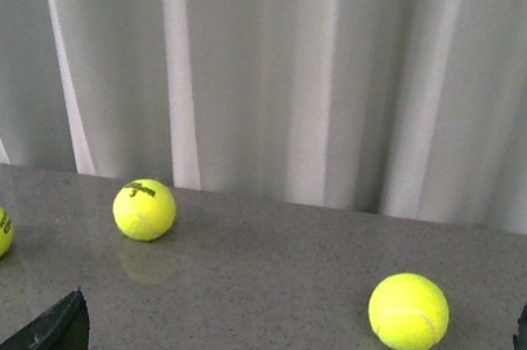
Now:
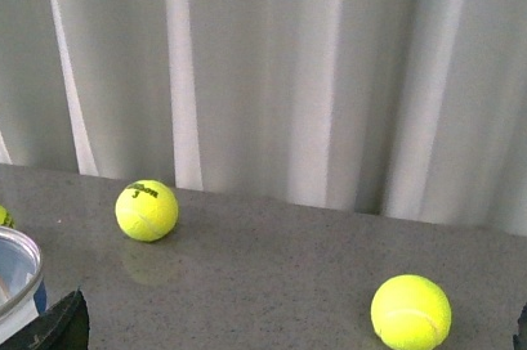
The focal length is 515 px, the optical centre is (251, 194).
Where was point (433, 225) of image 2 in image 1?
[431, 224]
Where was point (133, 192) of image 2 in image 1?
[130, 191]
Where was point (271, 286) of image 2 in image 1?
[269, 285]
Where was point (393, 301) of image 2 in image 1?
[391, 300]
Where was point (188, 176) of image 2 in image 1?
[186, 176]
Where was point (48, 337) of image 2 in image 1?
on the gripper
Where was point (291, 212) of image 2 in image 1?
[289, 212]
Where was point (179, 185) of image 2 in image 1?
[177, 185]
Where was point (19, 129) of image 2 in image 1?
[17, 129]
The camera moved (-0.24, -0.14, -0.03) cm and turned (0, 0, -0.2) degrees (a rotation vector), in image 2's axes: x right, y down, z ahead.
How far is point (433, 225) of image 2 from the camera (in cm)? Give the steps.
Same point in image 1: (431, 224)
Lens distortion: small
Without the rotation = (431, 224) rotated by (0, 0, 0.2) degrees = (431, 225)
Shift in x = 431 - 433 = -2 px, too small to triangulate
Depth ≈ 63.8 cm
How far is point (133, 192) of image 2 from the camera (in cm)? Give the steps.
Same point in image 1: (130, 191)
Lens distortion: small
Without the rotation = (130, 191) rotated by (0, 0, 0.2) degrees = (130, 191)
Shift in x = 130 - 133 = -3 px, too small to triangulate
Depth ≈ 57.1 cm
